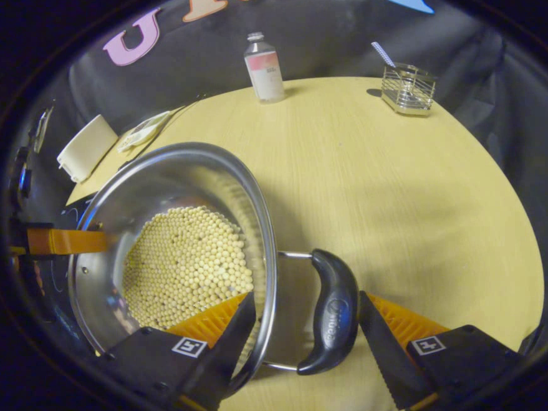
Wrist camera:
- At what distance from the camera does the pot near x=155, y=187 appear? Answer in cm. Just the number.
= 21.4
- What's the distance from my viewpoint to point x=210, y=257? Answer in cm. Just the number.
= 18.4
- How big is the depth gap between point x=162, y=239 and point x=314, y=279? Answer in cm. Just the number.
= 5.8
